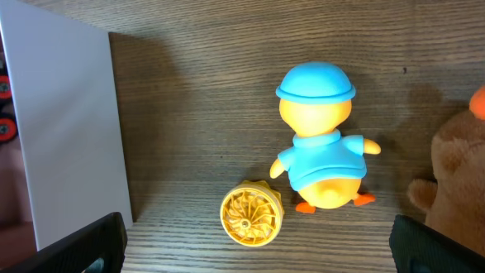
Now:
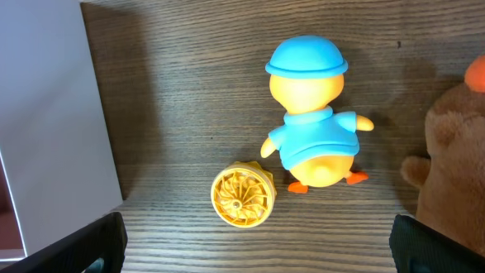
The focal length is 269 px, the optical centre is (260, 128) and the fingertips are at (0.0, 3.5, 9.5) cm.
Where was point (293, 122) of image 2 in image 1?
[302, 144]
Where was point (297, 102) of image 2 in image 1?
[306, 125]
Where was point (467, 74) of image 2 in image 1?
[471, 102]
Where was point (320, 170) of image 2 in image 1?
[328, 193]
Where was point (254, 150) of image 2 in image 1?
[262, 170]
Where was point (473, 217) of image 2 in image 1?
[481, 244]
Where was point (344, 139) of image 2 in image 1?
[352, 162]
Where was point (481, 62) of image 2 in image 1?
out of view
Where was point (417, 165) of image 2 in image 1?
[424, 188]
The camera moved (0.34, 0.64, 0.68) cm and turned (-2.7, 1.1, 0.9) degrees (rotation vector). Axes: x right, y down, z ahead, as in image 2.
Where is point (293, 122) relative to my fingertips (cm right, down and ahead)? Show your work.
Same point in image 1: (302, 144)
Lens distortion: small
Corrected for the turn = (302, 144) rotated by (2.7, -1.1, -0.9) degrees = (297, 131)
Parallax in y = 131 - 122 = 9 px, too small to triangulate
Depth ≈ 18.4 cm
Right of the camera = (x - centre x) * depth / focal length = (293 - 260) * 18.4 / 269 = 2.3 cm
Down from the camera = (y - centre y) * depth / focal length = (122 - 128) * 18.4 / 269 = -0.4 cm
From the fingertips = (right, down, depth) - fingertips = (2.3, -0.4, 18.4) - (0.0, 3.5, 9.5) = (2.3, -3.9, 8.9) cm
Would closing now pinch that exact spot? no
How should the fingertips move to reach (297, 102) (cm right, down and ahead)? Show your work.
Same point in image 1: (306, 125)
Lens distortion: small
Corrected for the turn = (306, 125) rotated by (2.7, -1.1, -0.9) degrees = (301, 112)
Parallax in y = 112 - 102 = 10 px
Pixels from centre = 112 - 128 = -16 px
Depth = (focal length * move down - pixels from centre * move ahead) / parallax = (269 * 0.64 - (-16) * 0.68) / 10 = (172.16 - (-10.88)) / 10 = 183.04 / 10 = 18.3 cm
Right of the camera = (x - centre x) * depth / focal length = (297 - 260) * 18.3 / 269 = 2.5 cm
Down from the camera = (y - centre y) * depth / focal length = (102 - 128) * 18.3 / 269 = -1.8 cm
From the fingertips = (right, down, depth) - fingertips = (2.5, -1.8, 18.3) - (0.0, 3.5, 9.5) = (2.5, -5.3, 8.8) cm
Would closing now pinch that exact spot? no
